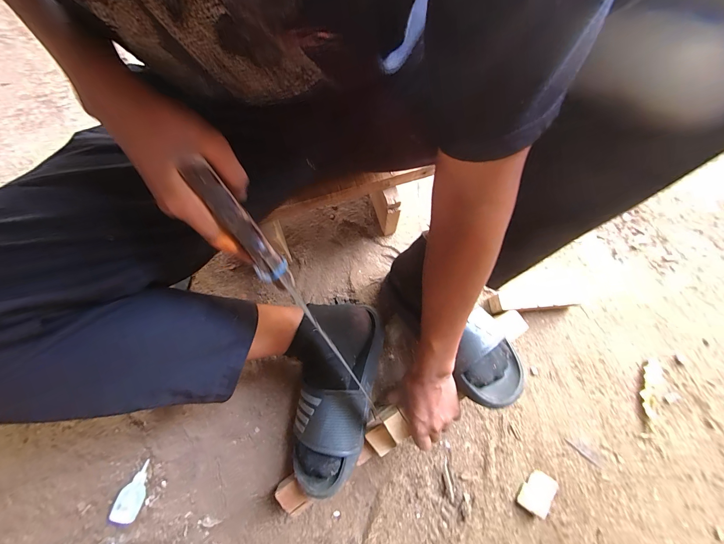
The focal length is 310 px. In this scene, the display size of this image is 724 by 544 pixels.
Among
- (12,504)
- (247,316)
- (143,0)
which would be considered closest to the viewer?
(143,0)

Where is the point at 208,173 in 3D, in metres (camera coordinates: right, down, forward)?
(-0.115, -0.074, 0.232)

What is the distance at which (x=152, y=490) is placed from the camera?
47.9 cm

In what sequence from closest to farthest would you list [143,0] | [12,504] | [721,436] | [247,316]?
[143,0] < [247,316] < [12,504] < [721,436]

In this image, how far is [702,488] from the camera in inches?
19.14

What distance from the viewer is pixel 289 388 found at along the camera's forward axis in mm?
514

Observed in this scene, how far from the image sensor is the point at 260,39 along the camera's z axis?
0.791 ft

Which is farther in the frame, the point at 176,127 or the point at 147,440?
the point at 147,440

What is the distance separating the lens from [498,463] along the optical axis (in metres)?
0.49

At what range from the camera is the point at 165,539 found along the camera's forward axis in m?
0.46

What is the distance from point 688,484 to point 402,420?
1.566 ft

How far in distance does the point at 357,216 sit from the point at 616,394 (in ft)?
1.78

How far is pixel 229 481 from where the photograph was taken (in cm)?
48.3

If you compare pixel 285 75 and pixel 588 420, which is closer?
pixel 285 75

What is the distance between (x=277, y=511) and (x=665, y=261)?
2.810 ft

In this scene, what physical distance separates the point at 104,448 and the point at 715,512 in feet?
3.14

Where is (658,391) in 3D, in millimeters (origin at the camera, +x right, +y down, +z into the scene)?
(501, 202, 523)

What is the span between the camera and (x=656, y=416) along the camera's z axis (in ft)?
1.69

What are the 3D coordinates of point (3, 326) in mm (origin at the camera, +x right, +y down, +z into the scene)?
(-271, 41, 234)

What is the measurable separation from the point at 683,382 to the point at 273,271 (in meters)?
0.71

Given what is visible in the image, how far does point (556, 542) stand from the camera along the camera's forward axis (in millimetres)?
463

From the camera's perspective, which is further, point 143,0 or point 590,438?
point 590,438

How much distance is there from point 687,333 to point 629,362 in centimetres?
13.9
